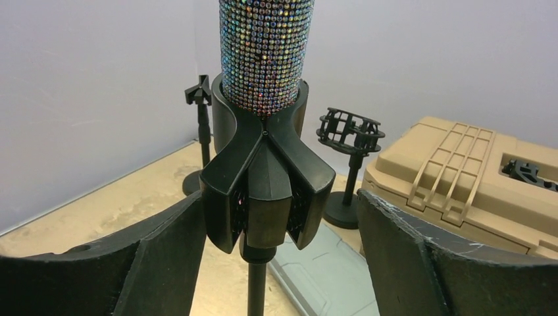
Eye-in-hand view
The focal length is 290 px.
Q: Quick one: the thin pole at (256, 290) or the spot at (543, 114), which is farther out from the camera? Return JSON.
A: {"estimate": "spot at (543, 114)"}
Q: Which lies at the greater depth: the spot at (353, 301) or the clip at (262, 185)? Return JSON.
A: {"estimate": "spot at (353, 301)"}
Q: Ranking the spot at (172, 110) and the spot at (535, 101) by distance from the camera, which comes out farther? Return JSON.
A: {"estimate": "spot at (172, 110)"}
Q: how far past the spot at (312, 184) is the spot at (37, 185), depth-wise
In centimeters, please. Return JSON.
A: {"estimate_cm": 45.6}
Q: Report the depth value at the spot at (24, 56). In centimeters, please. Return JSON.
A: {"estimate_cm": 48.7}
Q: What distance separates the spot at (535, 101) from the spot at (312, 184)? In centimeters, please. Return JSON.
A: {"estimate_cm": 62.1}
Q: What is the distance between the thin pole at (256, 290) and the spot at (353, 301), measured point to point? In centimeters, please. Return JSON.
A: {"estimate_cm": 22.5}
